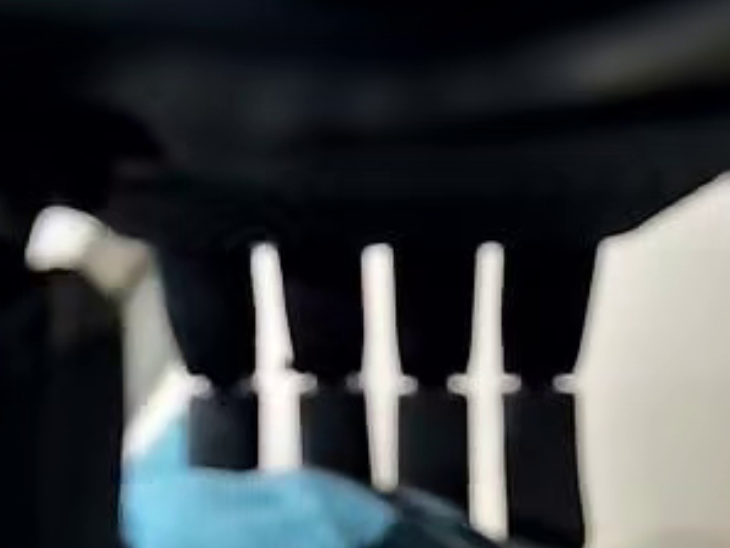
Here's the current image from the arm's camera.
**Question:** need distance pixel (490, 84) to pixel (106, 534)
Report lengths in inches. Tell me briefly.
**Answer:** A straight line from pixel (490, 84) to pixel (106, 534) would be 2.0 inches long.

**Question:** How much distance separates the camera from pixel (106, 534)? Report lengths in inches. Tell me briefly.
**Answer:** In this image, the depth of pixel (106, 534) is roughly 2.7 inches.

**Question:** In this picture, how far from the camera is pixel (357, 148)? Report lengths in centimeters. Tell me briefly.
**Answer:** In camera coordinates, pixel (357, 148) has a depth of 6.5 centimeters.

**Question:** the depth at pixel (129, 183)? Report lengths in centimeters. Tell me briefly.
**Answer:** Seen from the camera, pixel (129, 183) lies at a depth of 7.2 centimeters.

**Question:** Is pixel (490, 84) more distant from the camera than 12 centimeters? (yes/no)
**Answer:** No

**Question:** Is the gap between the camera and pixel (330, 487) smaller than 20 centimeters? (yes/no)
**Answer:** Yes

